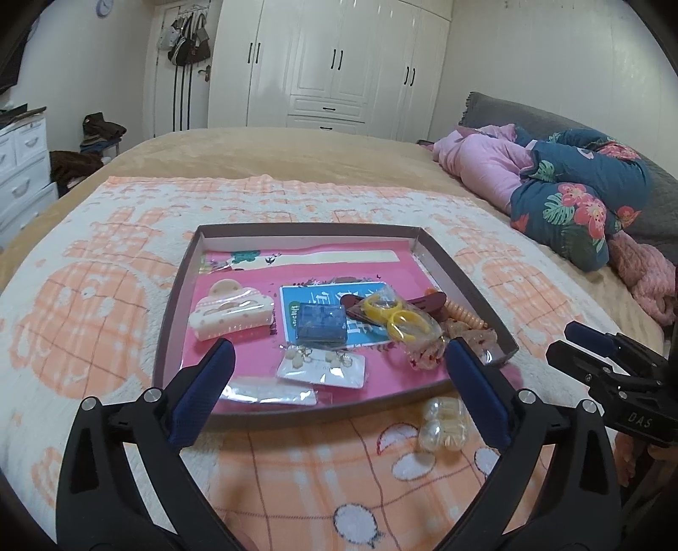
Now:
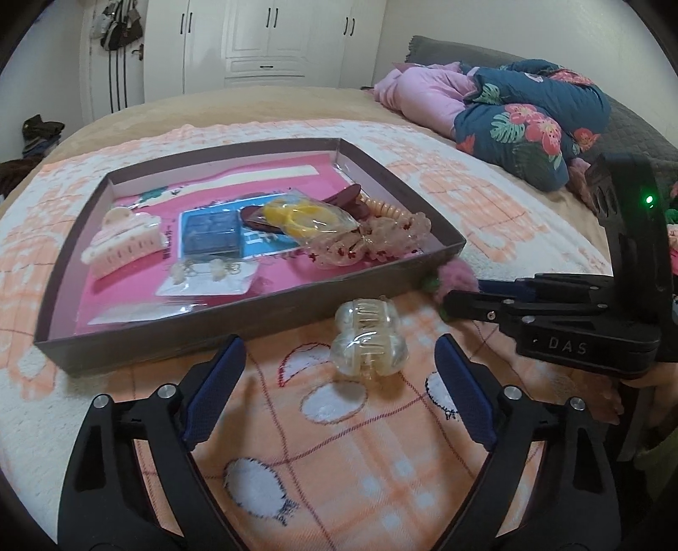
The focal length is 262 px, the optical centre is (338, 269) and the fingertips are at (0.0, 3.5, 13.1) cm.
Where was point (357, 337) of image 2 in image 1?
[440, 426]
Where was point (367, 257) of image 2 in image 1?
[448, 361]
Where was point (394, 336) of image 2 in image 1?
[464, 425]
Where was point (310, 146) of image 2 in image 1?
[393, 232]
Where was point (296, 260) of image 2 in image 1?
[389, 353]
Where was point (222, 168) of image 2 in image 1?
[313, 243]
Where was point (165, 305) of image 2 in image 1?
[288, 388]
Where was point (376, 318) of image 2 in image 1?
[453, 412]
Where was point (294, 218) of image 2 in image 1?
[395, 323]
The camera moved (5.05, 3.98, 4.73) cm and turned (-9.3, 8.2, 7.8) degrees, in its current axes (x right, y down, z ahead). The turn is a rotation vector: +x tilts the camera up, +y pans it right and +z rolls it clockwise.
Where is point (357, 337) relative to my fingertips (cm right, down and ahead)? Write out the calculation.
In image 1: (440, 426)
Lens distortion: too large to triangulate
Estimated depth ≈ 11.9 cm
Right of the camera = (x − centre x) × depth ÷ focal length = (357 − 338) × 11.9 ÷ 262 = 0.9 cm
Down from the camera = (y − centre y) × depth ÷ focal length = (337 − 269) × 11.9 ÷ 262 = 3.1 cm
From the fingertips = (right, down, depth) − fingertips = (0.9, 3.1, 11.9) − (0.0, 3.5, 13.1) = (0.9, -0.4, -1.2) cm
Between the fingers? yes
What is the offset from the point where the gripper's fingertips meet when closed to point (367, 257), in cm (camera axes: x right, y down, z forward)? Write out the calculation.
In image 1: (448, 361)
Lens distortion: too large to triangulate
Estimated depth ≈ 17.3 cm
Right of the camera = (x − centre x) × depth ÷ focal length = (367 − 338) × 17.3 ÷ 262 = 1.9 cm
Down from the camera = (y − centre y) × depth ÷ focal length = (257 − 269) × 17.3 ÷ 262 = -0.8 cm
From the fingertips = (right, down, depth) − fingertips = (1.9, -0.8, 17.3) − (0.0, 3.5, 13.1) = (1.9, -4.3, 4.2) cm
Between the fingers? no
